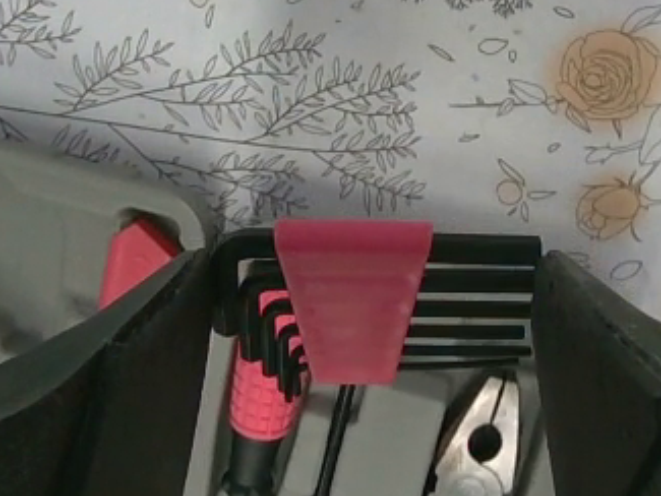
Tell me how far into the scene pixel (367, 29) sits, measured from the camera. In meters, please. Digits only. 0.230
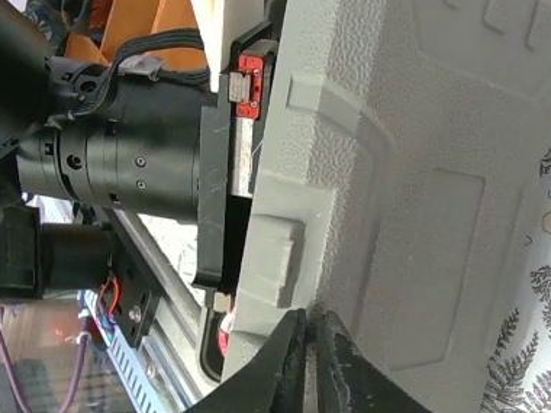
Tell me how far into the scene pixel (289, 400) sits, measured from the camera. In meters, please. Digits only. 0.083
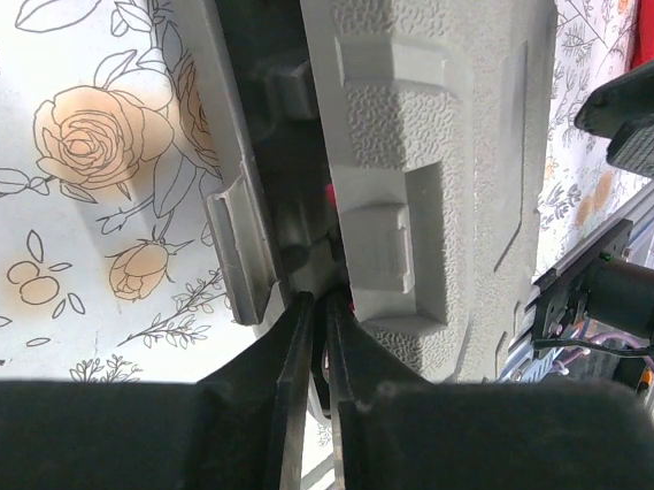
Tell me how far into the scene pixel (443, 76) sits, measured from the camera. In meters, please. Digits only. 0.089
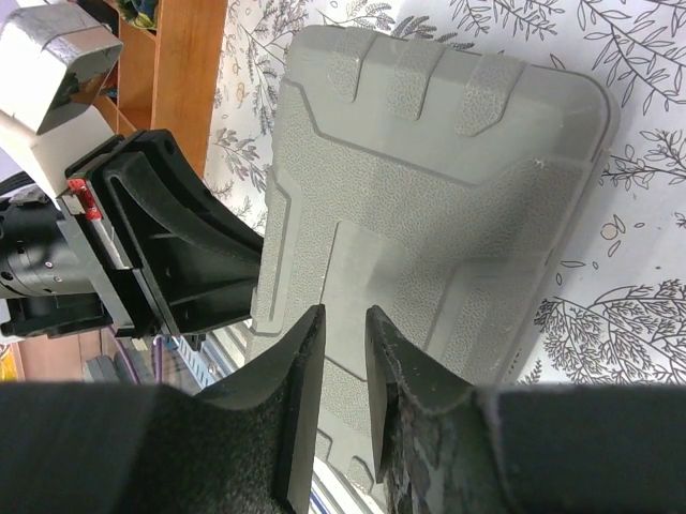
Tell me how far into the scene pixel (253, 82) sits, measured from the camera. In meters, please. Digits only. 0.307
